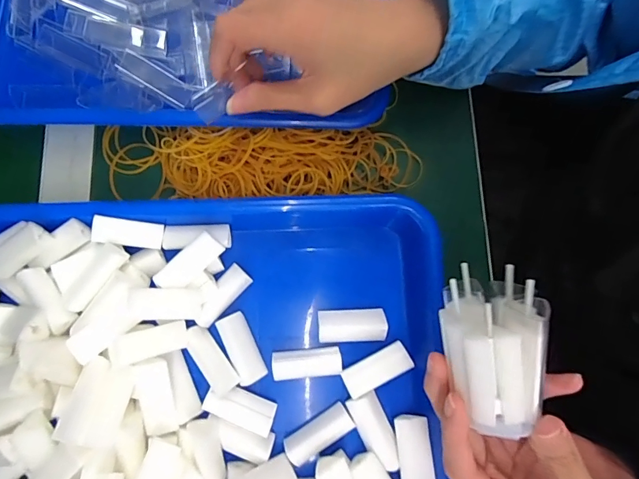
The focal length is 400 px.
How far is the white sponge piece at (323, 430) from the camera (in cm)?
26.0
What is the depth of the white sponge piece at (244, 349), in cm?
27.3
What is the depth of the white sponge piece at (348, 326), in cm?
27.4
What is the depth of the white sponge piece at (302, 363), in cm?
27.0
